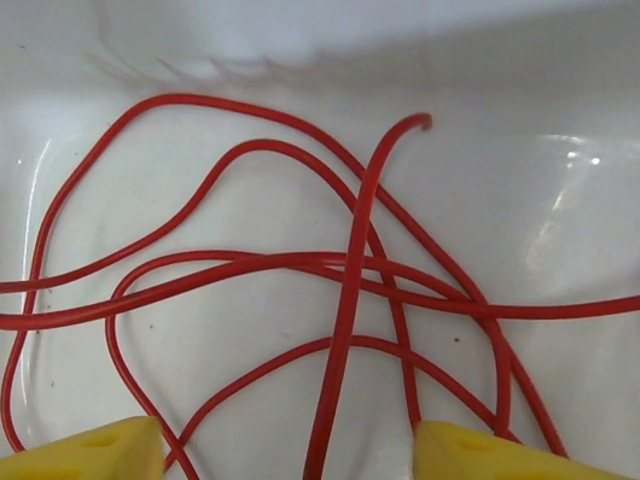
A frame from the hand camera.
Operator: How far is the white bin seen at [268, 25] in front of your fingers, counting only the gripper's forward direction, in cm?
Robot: 4
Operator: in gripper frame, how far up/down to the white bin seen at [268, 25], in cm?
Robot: up by 7
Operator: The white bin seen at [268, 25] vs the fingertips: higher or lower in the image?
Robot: higher
